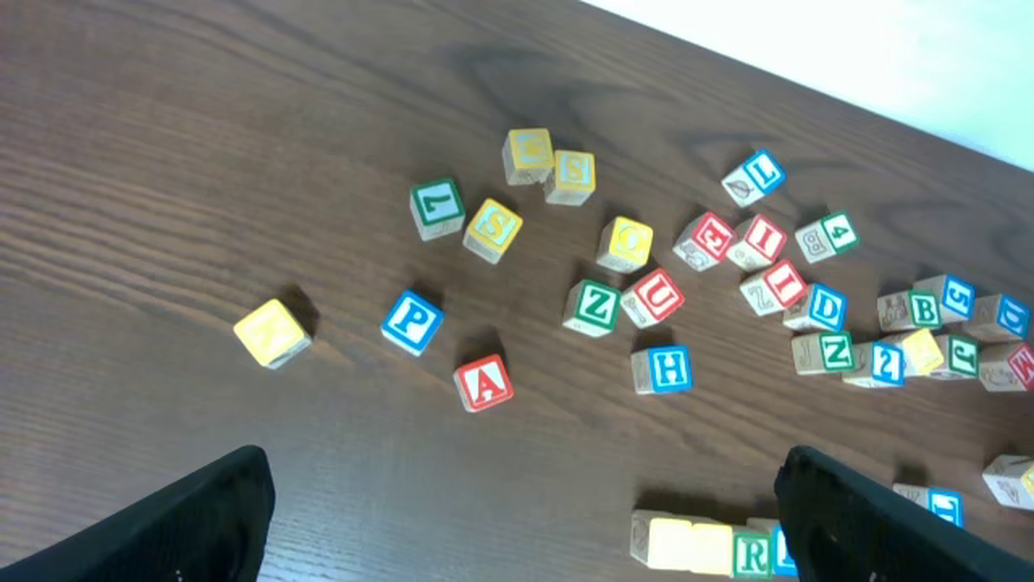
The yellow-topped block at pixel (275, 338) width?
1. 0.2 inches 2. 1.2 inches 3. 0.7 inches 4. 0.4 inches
2
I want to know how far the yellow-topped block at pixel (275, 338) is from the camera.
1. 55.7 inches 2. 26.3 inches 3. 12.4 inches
3
